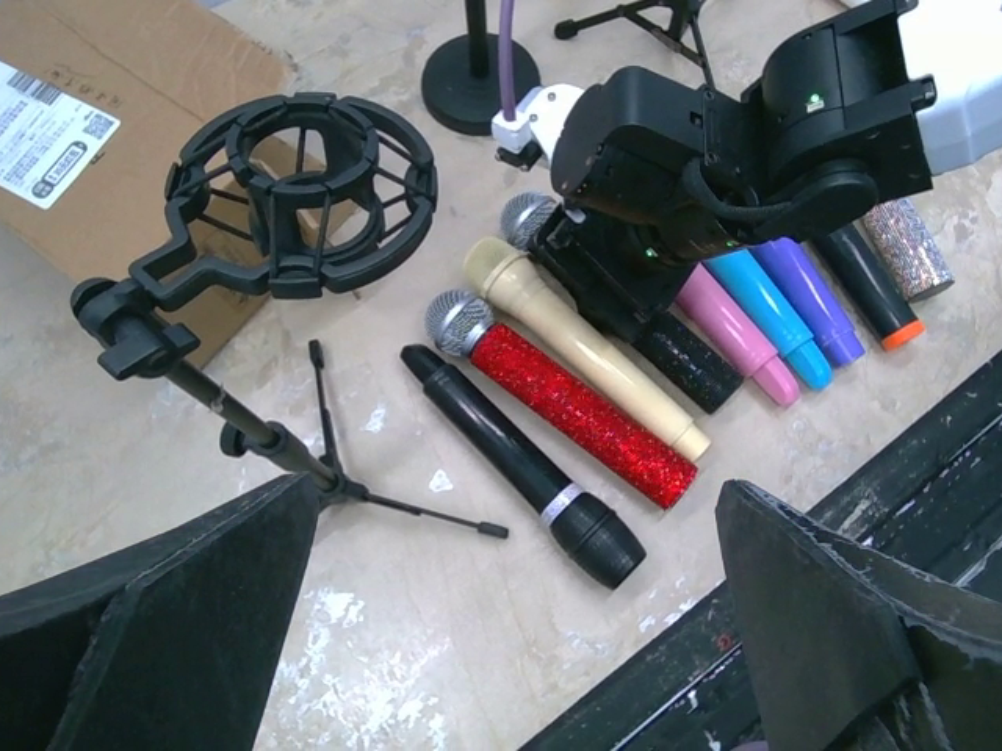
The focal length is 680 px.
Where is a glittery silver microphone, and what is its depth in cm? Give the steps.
Position in the image: (893, 222)
Opposite edges: (885, 263), (930, 235)
Size in the image = √((930 - 885)² + (263 - 235)²) = 53 px
Real size ≈ 4.1 cm
Depth = focal length · real size / size in the image = 680 · 4.1 / 53 = 52.6 cm
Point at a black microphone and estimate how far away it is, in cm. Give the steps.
Position in the image: (592, 535)
Opposite edges: (403, 347), (630, 574)
Size in the image = √((630 - 403)² + (574 - 347)²) = 321 px
Real size ≈ 23.4 cm
Depth = focal length · real size / size in the image = 680 · 23.4 / 321 = 49.6 cm
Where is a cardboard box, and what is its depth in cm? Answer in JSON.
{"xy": [146, 58], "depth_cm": 45.4}
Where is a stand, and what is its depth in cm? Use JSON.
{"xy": [459, 79], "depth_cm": 61.0}
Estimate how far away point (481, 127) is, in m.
0.601
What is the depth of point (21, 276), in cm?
54.9
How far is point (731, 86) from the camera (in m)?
0.636
